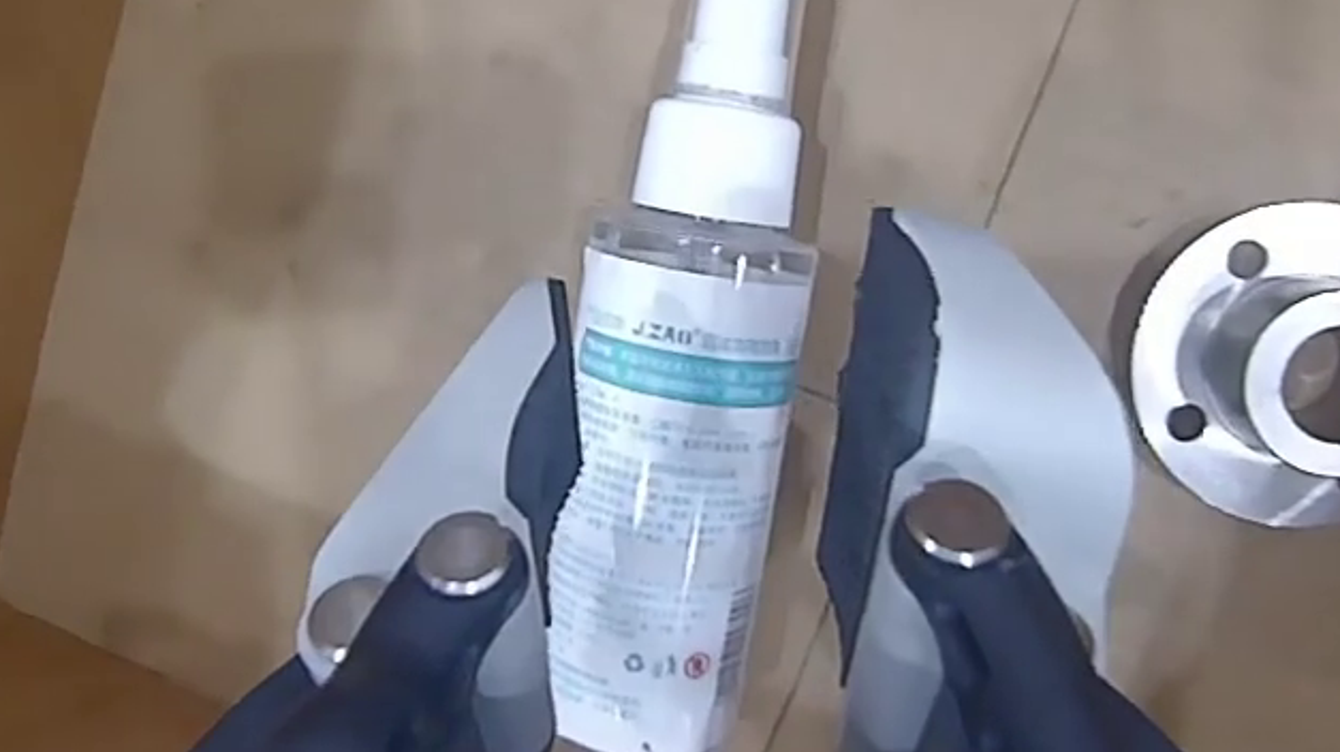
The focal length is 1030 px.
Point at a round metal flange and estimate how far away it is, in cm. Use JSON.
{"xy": [1302, 362], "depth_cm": 17.0}
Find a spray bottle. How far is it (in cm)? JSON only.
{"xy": [695, 298], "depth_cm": 14.6}
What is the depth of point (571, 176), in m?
0.20
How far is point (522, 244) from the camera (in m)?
0.20
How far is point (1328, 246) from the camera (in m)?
0.17
